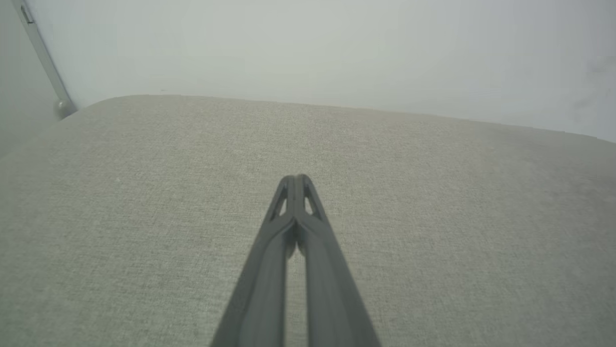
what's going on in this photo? a grey two-fingered gripper points out over a plain, speckled grey surface with a pale wall-like area behind it.
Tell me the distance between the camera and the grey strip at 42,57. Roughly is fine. 58 cm or so.
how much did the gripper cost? can't tell from a photo
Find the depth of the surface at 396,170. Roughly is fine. Approximately 30 cm.
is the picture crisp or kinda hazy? kinda hazy and soft
